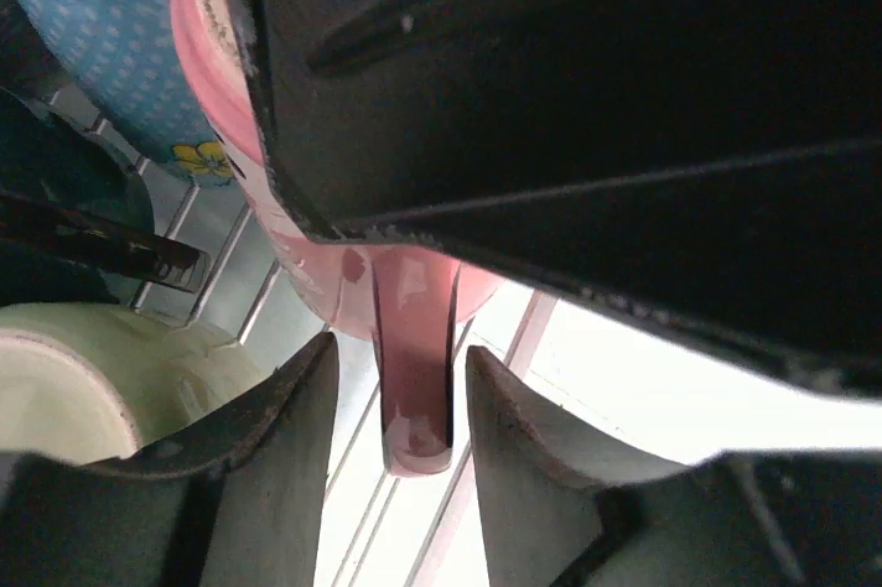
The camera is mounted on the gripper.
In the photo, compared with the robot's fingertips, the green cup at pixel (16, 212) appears higher.
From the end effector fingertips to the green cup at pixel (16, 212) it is 104mm.
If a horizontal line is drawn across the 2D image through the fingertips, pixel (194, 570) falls below it.
